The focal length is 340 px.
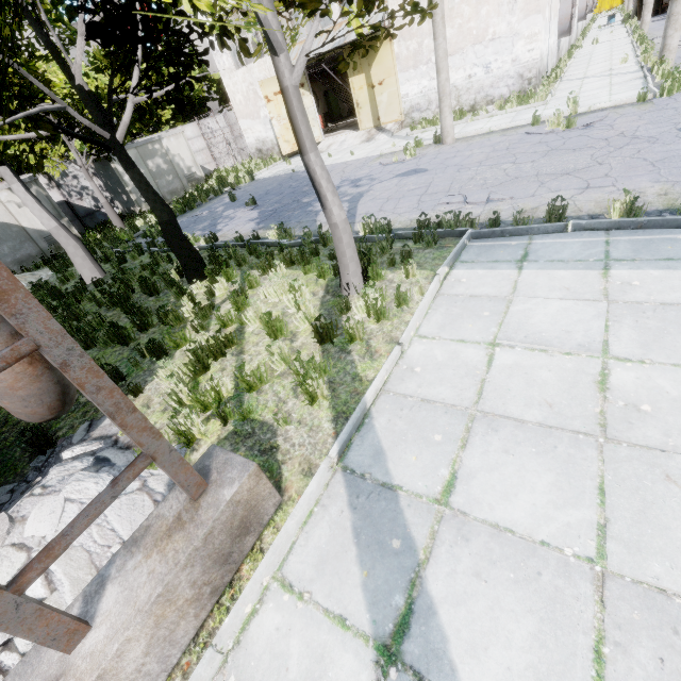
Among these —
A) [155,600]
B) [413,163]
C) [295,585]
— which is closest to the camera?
[155,600]

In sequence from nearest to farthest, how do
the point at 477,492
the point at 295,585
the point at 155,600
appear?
the point at 155,600, the point at 295,585, the point at 477,492

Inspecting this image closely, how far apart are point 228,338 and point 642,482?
5.02m

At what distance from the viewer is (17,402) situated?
309 centimetres

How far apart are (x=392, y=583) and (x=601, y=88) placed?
18365mm

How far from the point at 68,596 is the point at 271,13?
20.2 ft

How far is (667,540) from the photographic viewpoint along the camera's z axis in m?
2.12

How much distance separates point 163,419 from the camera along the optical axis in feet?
14.8

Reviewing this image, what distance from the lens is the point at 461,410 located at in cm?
334

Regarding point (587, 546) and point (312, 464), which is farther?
point (312, 464)

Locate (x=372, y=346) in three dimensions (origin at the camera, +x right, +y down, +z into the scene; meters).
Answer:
(0.43, 0.08, 4.51)

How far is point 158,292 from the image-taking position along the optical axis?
8320 mm

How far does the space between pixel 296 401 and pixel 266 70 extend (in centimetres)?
2448

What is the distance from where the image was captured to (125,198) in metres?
20.0

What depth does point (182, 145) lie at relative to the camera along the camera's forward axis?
21.7 m

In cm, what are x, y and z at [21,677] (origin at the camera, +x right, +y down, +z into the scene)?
(-187, 197, 200)

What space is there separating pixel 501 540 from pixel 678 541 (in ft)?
3.30

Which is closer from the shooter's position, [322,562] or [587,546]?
[587,546]

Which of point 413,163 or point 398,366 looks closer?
point 398,366

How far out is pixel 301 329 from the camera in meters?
5.32

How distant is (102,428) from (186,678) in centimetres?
349

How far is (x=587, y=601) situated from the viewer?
203cm

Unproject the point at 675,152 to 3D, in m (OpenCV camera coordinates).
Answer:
(6.56, -3.68, 6.67)
